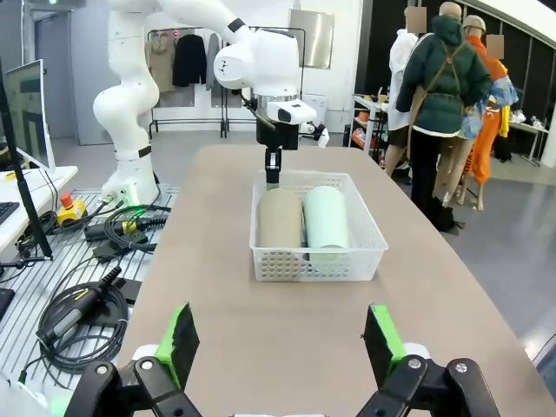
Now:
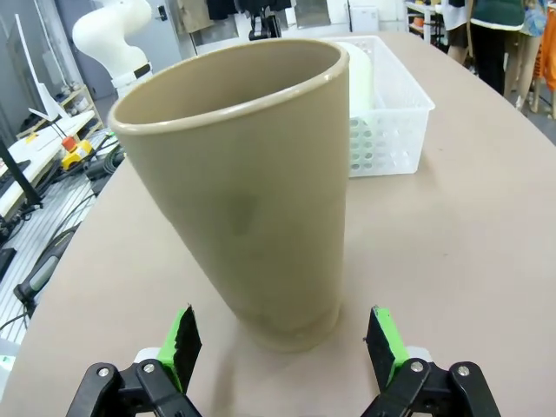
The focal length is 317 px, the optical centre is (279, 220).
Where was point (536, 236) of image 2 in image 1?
[438, 317]
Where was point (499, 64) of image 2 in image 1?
[432, 167]
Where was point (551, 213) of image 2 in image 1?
[449, 304]
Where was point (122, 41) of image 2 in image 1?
[134, 121]
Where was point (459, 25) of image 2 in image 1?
[401, 127]
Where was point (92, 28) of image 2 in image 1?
[111, 105]
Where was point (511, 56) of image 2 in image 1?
[444, 157]
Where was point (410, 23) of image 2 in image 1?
[355, 117]
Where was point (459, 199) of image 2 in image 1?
[394, 297]
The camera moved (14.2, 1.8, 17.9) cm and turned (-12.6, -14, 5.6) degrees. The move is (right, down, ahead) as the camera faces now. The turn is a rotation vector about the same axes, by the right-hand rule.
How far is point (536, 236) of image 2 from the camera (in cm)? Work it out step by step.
In image 1: (438, 317)
Lens distortion: too large to triangulate
Estimated depth: about 20.4 cm
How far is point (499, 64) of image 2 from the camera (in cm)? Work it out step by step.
In image 1: (432, 167)
Lens distortion: too large to triangulate
Estimated depth: about 131.6 cm
